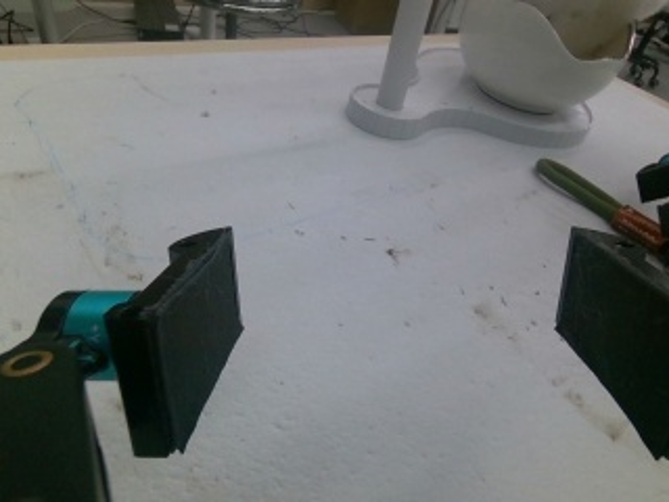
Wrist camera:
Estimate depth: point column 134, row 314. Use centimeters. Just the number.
7.0
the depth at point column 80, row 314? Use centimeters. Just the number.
8.1
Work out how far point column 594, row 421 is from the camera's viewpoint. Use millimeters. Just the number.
172
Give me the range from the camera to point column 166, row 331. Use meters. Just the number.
0.072
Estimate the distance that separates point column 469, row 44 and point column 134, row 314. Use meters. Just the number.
0.360
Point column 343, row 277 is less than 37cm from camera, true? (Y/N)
Y.
